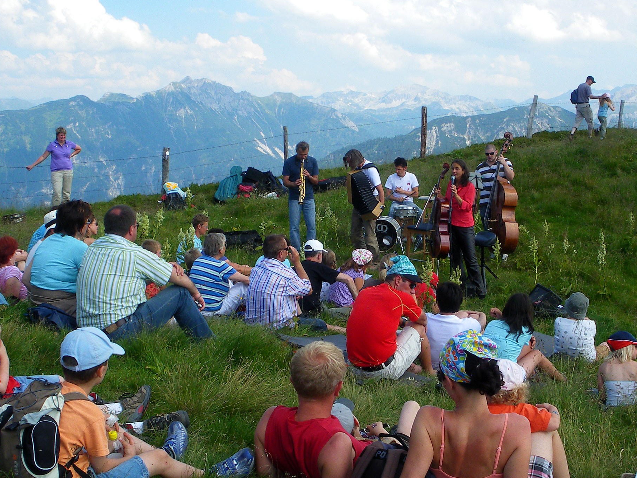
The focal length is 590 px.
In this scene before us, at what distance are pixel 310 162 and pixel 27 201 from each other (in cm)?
1056

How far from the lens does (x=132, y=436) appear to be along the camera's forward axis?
3171mm

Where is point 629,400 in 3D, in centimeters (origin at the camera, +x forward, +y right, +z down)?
(485, 261, 136)

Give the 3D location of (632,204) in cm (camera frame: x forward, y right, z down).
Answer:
(1148, 639, -69)

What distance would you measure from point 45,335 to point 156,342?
850mm

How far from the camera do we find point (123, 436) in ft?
10.3

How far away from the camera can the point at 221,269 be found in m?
6.54

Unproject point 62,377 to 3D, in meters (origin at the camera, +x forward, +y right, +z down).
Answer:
(3.87, -1.60, 0.86)

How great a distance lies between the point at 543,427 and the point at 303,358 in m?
1.30

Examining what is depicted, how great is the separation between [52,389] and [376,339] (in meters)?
2.69

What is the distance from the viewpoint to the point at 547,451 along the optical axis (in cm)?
302

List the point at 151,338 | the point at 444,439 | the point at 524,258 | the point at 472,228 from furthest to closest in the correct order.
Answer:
1. the point at 524,258
2. the point at 472,228
3. the point at 151,338
4. the point at 444,439

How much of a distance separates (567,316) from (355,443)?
389 centimetres

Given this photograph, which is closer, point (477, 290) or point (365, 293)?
point (365, 293)

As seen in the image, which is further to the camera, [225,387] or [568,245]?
[568,245]

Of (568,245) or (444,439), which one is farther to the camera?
(568,245)

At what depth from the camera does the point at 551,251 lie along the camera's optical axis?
32.7 feet

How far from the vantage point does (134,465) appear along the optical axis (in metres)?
2.91

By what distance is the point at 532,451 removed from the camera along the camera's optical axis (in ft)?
9.80

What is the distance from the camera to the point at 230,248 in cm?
1022

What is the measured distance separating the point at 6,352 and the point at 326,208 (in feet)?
26.8

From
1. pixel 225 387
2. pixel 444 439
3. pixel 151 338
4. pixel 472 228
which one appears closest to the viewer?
pixel 444 439

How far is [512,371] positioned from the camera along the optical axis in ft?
10.1
